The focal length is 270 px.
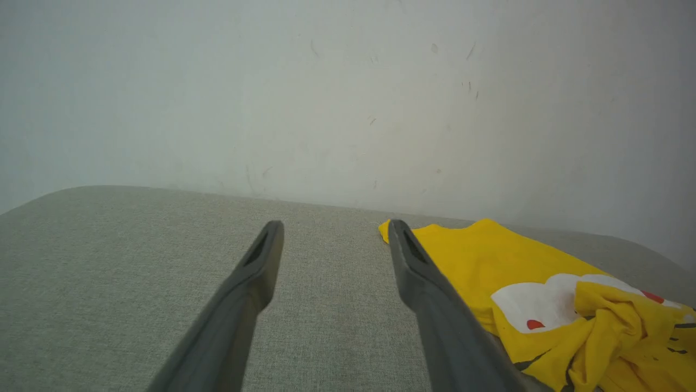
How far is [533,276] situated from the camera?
0.958 feet

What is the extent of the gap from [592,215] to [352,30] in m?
0.67

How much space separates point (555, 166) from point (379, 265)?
1.616 feet

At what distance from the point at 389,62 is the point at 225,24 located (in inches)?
10.95

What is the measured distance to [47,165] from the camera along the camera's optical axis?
0.54m

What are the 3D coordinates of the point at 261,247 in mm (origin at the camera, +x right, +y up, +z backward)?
(-29, -20, -94)

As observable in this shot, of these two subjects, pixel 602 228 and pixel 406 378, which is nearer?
pixel 406 378

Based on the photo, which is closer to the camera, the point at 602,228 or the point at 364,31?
the point at 364,31

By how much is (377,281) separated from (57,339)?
260mm

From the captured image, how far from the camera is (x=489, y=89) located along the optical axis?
484mm

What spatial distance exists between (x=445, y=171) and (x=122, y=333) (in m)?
0.54

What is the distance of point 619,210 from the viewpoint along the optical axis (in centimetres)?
60.5

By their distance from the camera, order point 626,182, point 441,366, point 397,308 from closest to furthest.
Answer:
point 441,366 → point 397,308 → point 626,182

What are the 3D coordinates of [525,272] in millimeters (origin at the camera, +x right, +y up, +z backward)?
(200, -92, -297)

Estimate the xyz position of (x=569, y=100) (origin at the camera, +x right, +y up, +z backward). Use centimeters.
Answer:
(41.9, 16.7, -49.2)

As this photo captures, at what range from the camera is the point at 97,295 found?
0.735ft

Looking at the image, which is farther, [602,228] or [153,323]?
[602,228]

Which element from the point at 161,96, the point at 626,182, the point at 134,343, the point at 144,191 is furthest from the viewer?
the point at 626,182

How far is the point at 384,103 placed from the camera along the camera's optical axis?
1.627ft

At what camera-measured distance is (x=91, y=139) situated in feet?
1.71

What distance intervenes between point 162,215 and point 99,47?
1.149ft

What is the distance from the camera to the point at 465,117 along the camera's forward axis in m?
0.51

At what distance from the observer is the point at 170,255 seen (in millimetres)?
279
